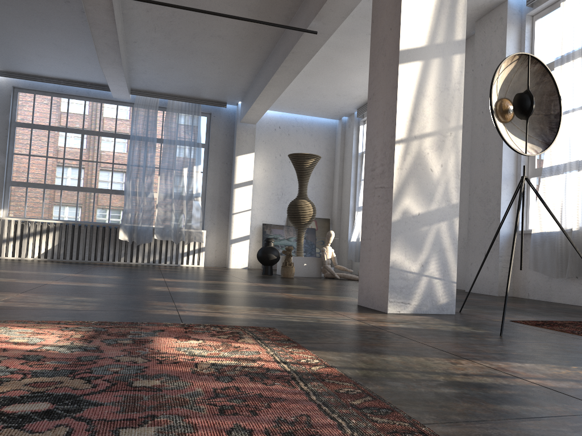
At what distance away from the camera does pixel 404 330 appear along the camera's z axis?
2.90 meters

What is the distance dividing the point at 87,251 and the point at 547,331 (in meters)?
10.1

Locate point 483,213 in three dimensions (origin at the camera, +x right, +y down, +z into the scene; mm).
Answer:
(2361, -218, 6929)

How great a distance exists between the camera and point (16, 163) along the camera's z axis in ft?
35.9

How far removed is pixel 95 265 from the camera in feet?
31.2

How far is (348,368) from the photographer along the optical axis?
5.99 feet

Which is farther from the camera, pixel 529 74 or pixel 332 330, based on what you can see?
pixel 529 74

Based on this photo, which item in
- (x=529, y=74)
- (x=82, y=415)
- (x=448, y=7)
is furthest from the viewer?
(x=448, y=7)

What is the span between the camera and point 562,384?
174 centimetres

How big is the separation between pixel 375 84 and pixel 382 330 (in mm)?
2289

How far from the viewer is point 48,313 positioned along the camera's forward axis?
2.83 meters

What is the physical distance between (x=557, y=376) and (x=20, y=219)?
11.3m

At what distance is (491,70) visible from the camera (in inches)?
275

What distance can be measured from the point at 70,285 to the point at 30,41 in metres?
6.47

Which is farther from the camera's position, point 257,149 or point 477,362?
point 257,149

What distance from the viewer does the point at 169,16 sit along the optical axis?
7.75 metres

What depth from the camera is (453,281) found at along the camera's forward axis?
13.0 ft

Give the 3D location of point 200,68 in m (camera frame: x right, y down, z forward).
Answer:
(-2.21, -3.17, 9.92)

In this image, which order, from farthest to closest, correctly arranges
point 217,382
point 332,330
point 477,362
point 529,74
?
point 529,74
point 332,330
point 477,362
point 217,382

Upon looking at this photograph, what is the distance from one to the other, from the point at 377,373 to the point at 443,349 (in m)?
0.67

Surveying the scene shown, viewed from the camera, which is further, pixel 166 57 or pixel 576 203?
pixel 166 57

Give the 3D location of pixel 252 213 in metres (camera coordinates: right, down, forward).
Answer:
(-1.49, -0.38, 12.52)

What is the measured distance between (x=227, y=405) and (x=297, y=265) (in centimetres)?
796
